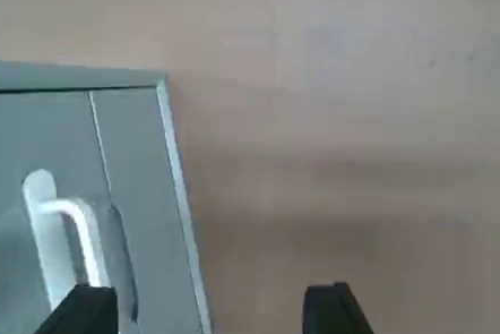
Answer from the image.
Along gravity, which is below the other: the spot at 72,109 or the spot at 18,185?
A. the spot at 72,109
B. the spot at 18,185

A

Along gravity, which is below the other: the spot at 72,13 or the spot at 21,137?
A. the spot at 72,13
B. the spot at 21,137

A

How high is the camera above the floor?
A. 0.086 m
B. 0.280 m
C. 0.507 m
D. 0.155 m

C

